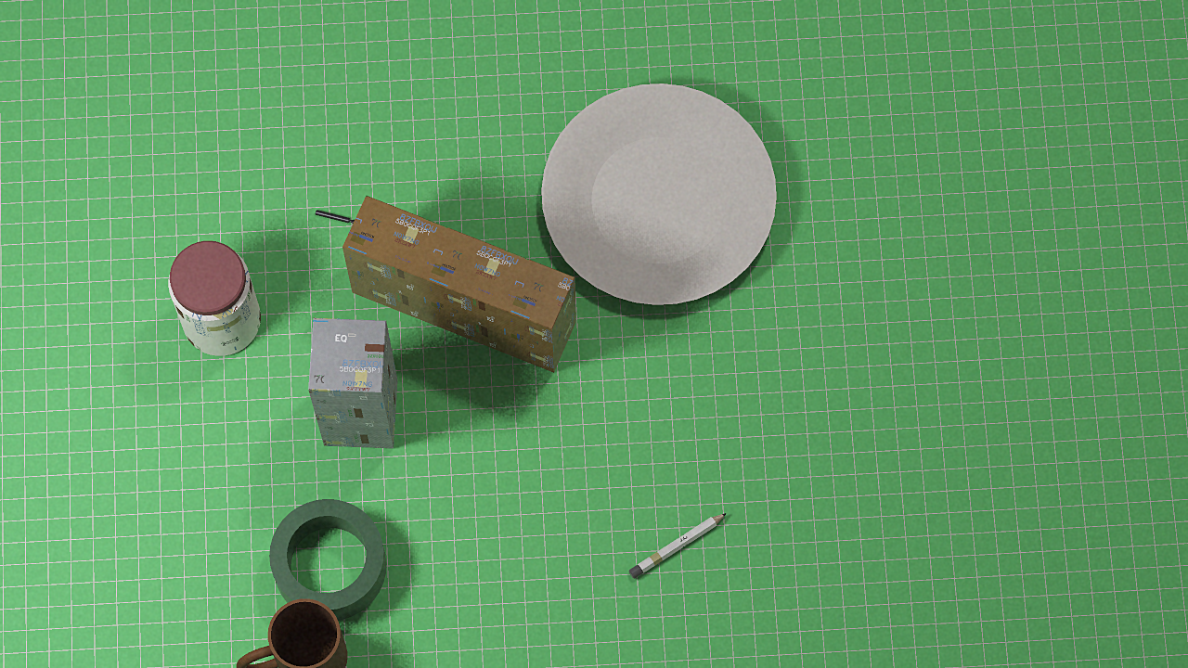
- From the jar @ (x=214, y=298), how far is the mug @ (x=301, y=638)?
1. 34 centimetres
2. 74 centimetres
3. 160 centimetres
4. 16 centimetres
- 1
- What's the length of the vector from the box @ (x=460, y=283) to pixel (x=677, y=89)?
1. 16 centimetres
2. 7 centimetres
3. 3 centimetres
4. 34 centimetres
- 4
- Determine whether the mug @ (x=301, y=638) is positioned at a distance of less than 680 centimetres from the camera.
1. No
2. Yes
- 2
